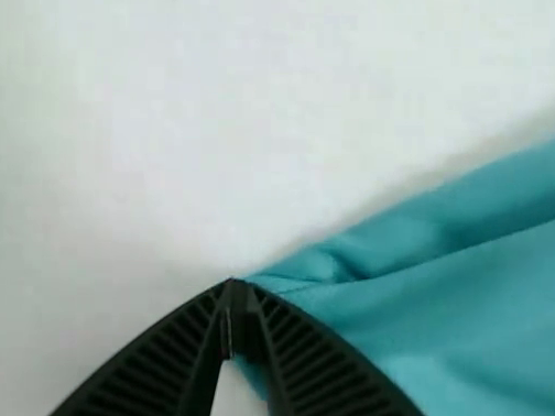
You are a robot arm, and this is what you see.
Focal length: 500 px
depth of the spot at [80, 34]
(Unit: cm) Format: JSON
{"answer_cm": 13.2}
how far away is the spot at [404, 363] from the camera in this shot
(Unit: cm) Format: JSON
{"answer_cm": 14.1}
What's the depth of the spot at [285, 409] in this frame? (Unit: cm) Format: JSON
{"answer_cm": 8.6}
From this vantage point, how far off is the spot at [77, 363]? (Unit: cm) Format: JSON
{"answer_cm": 14.4}
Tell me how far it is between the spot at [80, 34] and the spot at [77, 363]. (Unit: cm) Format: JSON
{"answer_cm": 9.2}
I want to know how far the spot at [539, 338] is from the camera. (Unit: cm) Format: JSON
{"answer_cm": 13.6}
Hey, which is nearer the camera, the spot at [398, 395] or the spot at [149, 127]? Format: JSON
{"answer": "spot at [398, 395]"}
